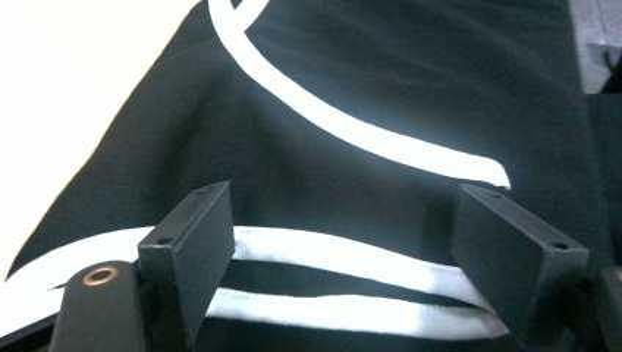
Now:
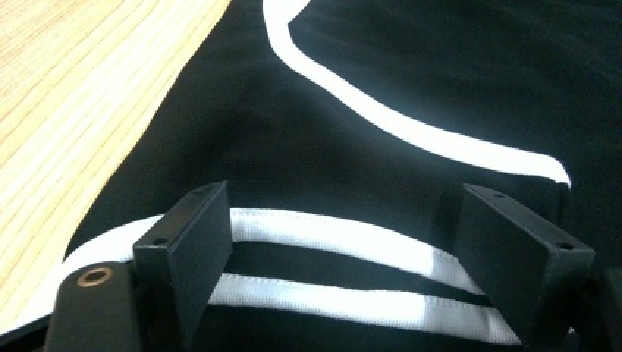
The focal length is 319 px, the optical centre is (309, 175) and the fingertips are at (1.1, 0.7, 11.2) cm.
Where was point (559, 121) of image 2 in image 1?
[501, 122]
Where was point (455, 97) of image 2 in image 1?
[408, 102]
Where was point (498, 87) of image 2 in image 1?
[446, 91]
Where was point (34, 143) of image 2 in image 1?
out of view
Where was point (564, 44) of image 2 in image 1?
[506, 47]
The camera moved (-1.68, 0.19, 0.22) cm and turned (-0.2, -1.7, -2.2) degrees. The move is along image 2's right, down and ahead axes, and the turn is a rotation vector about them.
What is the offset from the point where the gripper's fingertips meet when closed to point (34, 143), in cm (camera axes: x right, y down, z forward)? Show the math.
In image 1: out of view, so can't triangulate
Depth ≈ 12.7 cm
Right of the camera ≈ -11.1 cm
Down from the camera ≈ -1.3 cm
From the fingertips = (right, down, depth) - fingertips = (-11.1, -1.3, 12.7) - (1.1, 0.7, 11.2) = (-12.2, -2.0, 1.5) cm
Between the fingers? no
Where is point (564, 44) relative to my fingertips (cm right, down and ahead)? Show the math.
In image 1: (506, 47)
Lens distortion: small
Corrected for the turn = (506, 47) rotated by (0.2, 1.7, 2.2) degrees = (525, 51)
Disparity in x = 525 - 564 = -39 px
Pixels from centre = 525 - 309 = 216 px
Depth = (focal length · move right - pixels from centre · move ahead) / disparity = (319 · (-1.68) - 216 · 0.22) / (-39) = (-535.92 - 47.52) / (-39) = -583.44 / (-39) = 15.0 cm
Right of the camera = (x - centre x) · depth / focal length = (564 - 309) · 15.0 / 319 = 12.0 cm
Down from the camera = (y - centre y) · depth / focal length = (44 - 175) · 15.0 / 319 = -6.2 cm
From the fingertips = (right, down, depth) - fingertips = (12.0, -6.2, 15.0) - (1.1, 0.7, 11.2) = (10.9, -6.9, 3.8) cm
Between the fingers? no
